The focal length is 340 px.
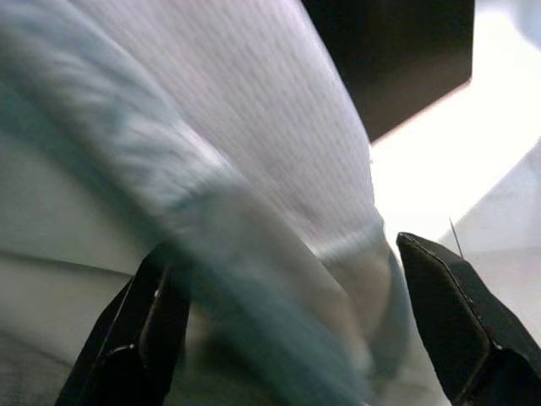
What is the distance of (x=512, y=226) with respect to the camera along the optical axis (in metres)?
0.900

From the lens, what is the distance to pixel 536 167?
95.4cm

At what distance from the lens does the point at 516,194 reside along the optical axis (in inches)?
36.83

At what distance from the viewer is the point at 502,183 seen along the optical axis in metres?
0.957
